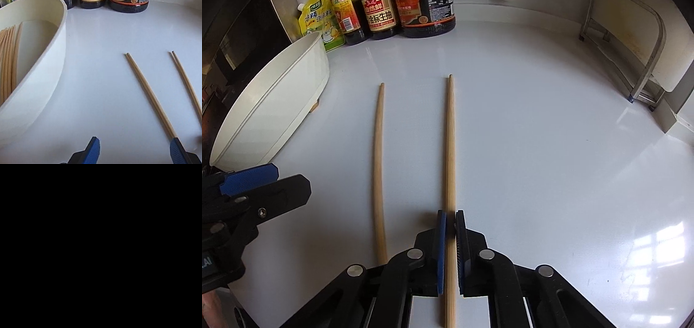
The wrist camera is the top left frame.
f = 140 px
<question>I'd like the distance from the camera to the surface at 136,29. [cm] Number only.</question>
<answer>27.5</answer>
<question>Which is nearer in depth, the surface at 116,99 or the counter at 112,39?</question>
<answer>surface at 116,99</answer>
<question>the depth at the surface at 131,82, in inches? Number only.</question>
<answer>8.0</answer>
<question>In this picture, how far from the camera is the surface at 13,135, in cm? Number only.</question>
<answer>13.6</answer>
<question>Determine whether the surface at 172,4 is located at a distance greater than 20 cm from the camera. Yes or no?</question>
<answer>Yes.</answer>
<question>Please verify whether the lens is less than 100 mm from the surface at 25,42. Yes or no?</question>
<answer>No.</answer>
